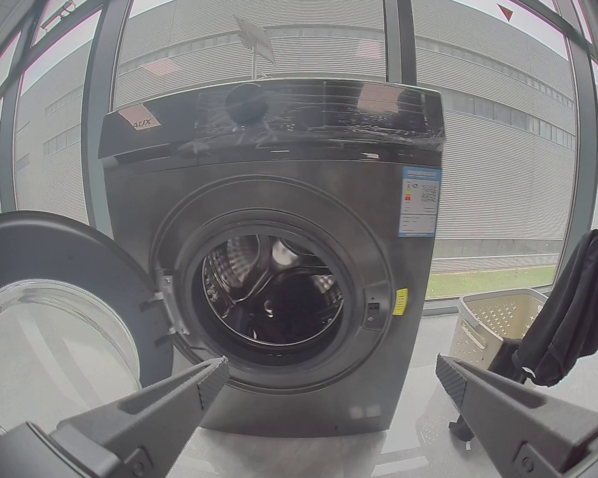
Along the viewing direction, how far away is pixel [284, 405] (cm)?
44.8 centimetres

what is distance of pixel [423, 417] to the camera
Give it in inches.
19.6 inches

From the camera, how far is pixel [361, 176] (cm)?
30.5 centimetres

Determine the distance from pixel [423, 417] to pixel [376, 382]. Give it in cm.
33.6 centimetres

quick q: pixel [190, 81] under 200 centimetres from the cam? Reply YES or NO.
YES

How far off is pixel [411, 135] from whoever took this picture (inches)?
10.8 inches

